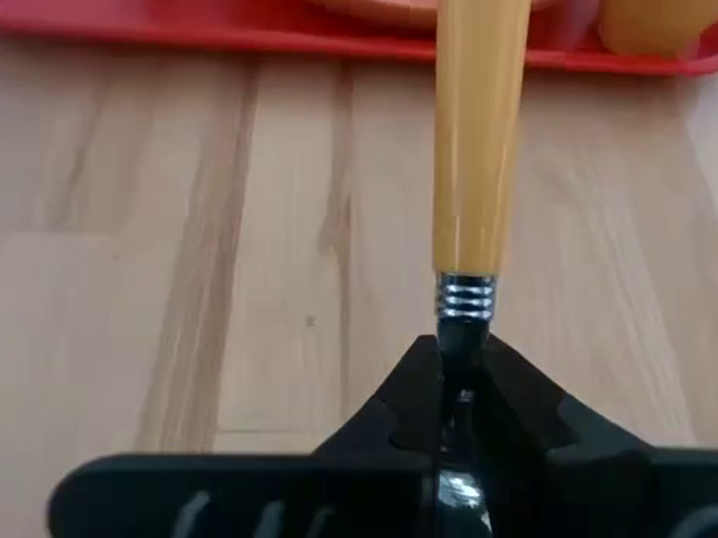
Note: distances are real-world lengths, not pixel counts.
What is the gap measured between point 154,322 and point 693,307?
22.7cm

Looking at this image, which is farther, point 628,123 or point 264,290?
point 628,123

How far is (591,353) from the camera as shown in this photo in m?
0.192

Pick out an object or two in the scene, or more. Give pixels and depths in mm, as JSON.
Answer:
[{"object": "orange handle", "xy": [480, 150], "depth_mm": 86}]

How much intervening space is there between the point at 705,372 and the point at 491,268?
0.534 ft

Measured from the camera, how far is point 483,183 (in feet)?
0.285

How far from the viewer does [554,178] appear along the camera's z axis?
0.230 m

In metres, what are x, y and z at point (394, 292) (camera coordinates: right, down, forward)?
(0.015, 0.010, 0.200)

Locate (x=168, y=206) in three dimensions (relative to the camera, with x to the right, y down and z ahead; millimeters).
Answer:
(-81, -27, 214)

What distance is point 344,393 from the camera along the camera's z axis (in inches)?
7.15

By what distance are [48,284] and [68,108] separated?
91 mm

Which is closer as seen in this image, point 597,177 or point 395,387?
point 395,387

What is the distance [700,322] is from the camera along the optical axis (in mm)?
200

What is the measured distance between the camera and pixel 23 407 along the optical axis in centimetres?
17.6

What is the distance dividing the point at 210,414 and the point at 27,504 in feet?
0.196

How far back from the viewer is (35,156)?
223 mm

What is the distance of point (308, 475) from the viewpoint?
0.036 metres

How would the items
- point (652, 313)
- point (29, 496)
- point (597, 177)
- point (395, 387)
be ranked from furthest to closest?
point (597, 177)
point (652, 313)
point (29, 496)
point (395, 387)
